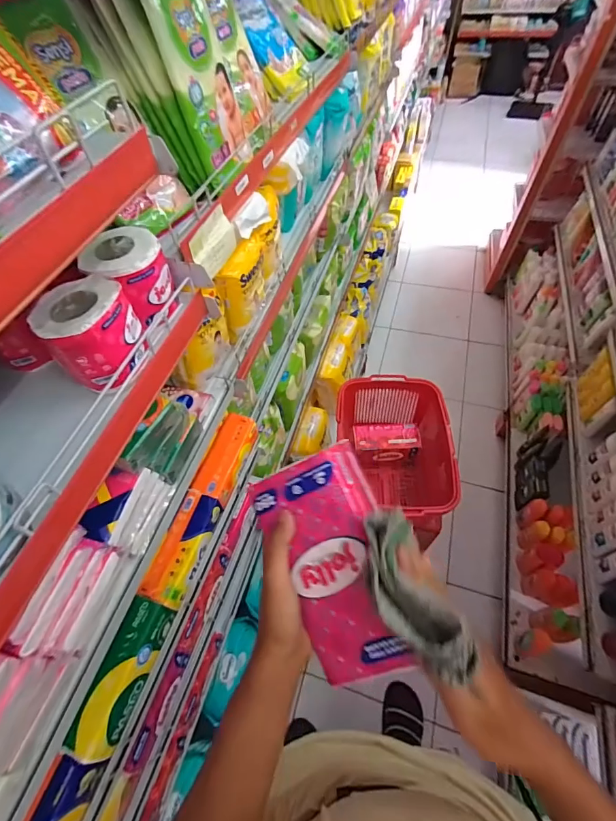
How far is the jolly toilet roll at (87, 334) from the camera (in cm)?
42.3
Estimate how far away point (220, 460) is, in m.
0.730
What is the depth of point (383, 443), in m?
1.122
